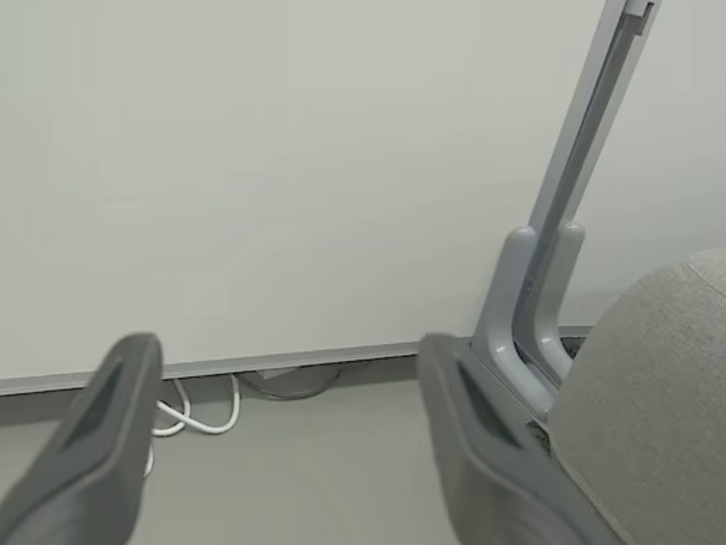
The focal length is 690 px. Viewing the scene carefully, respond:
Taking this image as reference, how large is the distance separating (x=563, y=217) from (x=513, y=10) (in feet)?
0.903

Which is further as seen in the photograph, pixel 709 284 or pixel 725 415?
pixel 709 284

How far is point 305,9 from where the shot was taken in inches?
23.76

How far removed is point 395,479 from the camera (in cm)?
76.7

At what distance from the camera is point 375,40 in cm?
64.5

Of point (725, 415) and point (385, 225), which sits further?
point (385, 225)

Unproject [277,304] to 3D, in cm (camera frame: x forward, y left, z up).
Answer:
(75.4, 9.5, -3.5)

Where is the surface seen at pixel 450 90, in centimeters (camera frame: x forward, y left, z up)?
(70.3, -8.5, 18.2)

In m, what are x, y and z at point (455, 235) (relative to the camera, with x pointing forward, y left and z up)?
(0.807, -0.105, 0.043)

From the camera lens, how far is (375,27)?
0.638 metres

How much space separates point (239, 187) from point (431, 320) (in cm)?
32.1

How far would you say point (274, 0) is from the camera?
1.932 feet

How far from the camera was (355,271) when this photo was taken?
0.775m

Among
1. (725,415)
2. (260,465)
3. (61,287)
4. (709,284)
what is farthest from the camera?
(260,465)

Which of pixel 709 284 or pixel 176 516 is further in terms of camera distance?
pixel 176 516

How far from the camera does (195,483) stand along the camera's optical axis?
70.3 centimetres

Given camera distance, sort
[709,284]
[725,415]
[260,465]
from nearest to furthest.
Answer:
[725,415]
[709,284]
[260,465]

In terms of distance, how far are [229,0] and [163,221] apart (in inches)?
8.21

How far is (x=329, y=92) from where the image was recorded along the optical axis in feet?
2.141

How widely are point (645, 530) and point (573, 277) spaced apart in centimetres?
42.3

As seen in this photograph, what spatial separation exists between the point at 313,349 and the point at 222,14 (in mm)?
391

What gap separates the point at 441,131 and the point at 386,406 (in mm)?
359

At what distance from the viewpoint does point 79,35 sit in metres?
0.540
